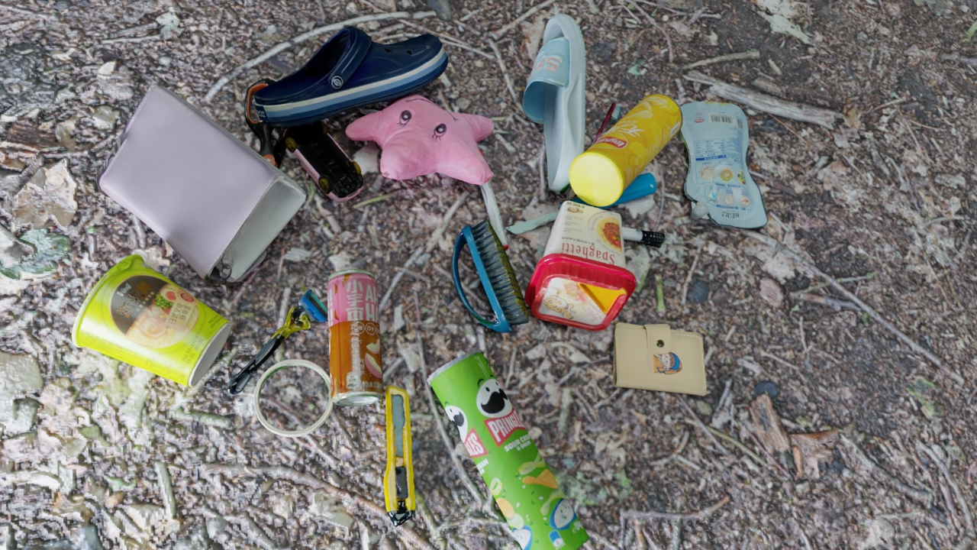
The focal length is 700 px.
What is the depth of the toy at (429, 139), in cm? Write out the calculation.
Opposite edges: (346, 127), (489, 135)
Physical size parallel to the image plane ≈ 18.2 cm
Size in pixels = √((489 − 346)² + (135 − 127)²) = 143 px
Depth = focal length × physical size / size in pixels = 700 × 18.2 / 143 = 89.1 cm
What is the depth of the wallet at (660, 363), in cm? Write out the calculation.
Opposite edges: (613, 359), (704, 359)
Physical size parallel to the image plane ≈ 11.1 cm
Size in pixels = 704 − 613 = 91 px
Depth = focal length × physical size / size in pixels = 700 × 11.1 / 91 = 85.4 cm
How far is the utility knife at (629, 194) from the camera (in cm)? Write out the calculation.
Opposite edges: (512, 232), (656, 180)
Physical size parallel to the image plane ≈ 20.3 cm
Size in pixels = √((656 − 512)² + (232 − 180)²) = 153 px
Depth = focal length × physical size / size in pixels = 700 × 20.3 / 153 = 92.9 cm
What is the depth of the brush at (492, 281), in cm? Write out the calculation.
Opposite edges: (466, 225), (508, 332)
Physical size parallel to the image plane ≈ 13.9 cm
Size in pixels = √((508 − 466)² + (332 − 225)²) = 115 px
Depth = focal length × physical size / size in pixels = 700 × 13.9 / 115 = 84.6 cm
